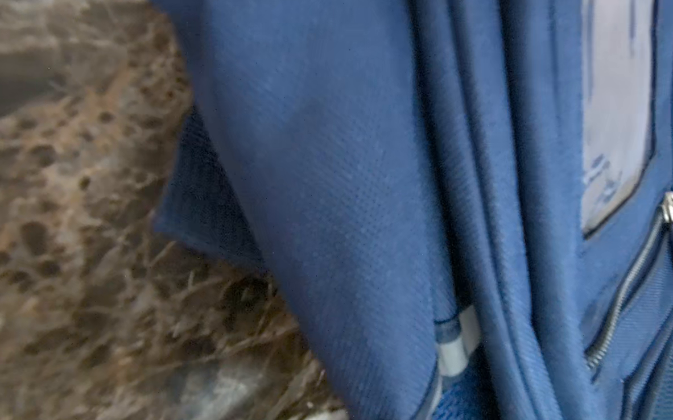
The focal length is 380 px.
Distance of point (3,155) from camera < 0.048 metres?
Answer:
No.
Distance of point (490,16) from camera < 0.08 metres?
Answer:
Yes.
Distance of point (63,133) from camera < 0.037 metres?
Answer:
No.
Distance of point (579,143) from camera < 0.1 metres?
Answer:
Yes.
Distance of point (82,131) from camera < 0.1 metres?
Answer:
Yes.
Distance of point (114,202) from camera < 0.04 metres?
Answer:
No.
